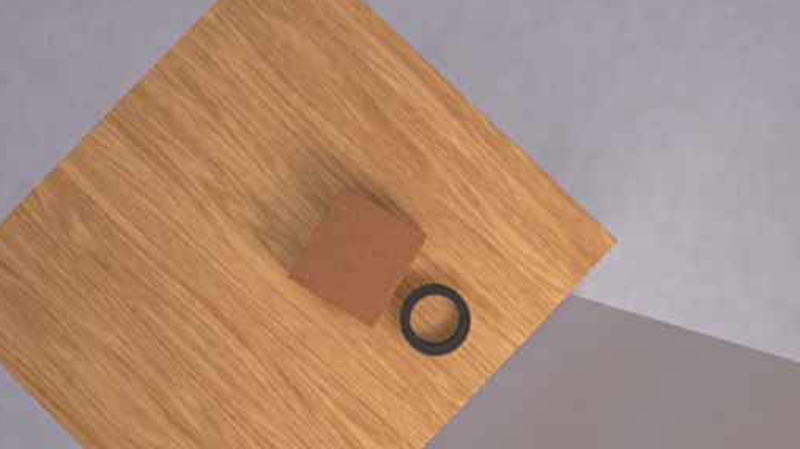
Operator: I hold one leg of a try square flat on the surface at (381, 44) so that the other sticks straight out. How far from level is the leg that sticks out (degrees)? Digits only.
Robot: 90
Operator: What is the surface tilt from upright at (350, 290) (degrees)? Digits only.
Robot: 90
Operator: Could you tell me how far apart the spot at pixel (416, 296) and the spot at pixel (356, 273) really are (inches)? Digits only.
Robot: 4
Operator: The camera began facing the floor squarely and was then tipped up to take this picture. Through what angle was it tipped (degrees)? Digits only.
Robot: 2
